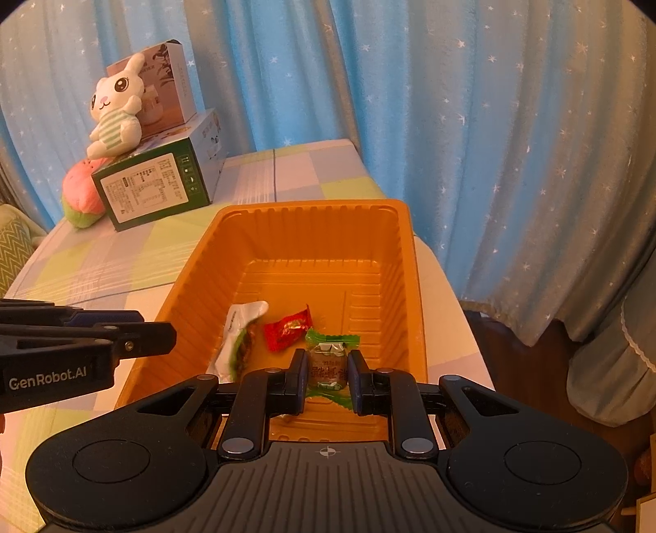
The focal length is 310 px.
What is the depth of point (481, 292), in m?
1.066
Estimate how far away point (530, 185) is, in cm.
70.3
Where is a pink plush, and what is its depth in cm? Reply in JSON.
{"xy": [78, 189], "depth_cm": 44.9}
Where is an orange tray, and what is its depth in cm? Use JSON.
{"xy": [342, 258], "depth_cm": 35.4}
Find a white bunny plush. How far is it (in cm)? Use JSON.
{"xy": [117, 99], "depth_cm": 35.7}
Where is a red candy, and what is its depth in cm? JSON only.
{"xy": [281, 333], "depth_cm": 27.1}
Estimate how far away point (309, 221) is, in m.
0.335
